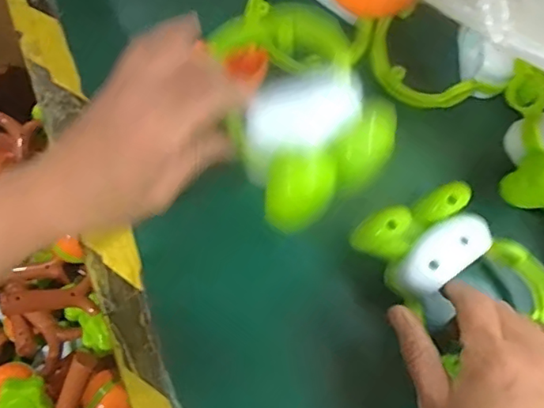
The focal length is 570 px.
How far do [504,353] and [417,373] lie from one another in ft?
0.164

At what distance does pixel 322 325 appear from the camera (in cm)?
43.2

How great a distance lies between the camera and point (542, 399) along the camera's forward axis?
31.5cm

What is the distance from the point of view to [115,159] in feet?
0.960

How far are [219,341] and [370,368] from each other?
11.3 centimetres

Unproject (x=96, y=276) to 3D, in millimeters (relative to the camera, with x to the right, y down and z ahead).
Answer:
(-129, 53, 404)

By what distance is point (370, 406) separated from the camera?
41.3cm

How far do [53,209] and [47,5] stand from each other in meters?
0.254

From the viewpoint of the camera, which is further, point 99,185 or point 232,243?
point 232,243

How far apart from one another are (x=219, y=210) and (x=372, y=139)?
152 mm

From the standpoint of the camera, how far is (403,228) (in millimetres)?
382

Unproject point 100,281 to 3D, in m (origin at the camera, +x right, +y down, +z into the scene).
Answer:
(-0.126, 0.057, 0.403)

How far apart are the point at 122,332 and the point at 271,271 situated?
0.121 m

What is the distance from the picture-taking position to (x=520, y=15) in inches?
11.92

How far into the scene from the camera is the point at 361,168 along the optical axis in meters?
0.327

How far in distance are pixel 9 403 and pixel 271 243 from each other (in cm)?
45.0

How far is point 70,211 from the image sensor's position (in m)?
0.305

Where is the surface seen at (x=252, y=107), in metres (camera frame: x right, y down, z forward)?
(-0.012, -0.053, 0.314)

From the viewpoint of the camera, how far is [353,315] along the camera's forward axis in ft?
1.408
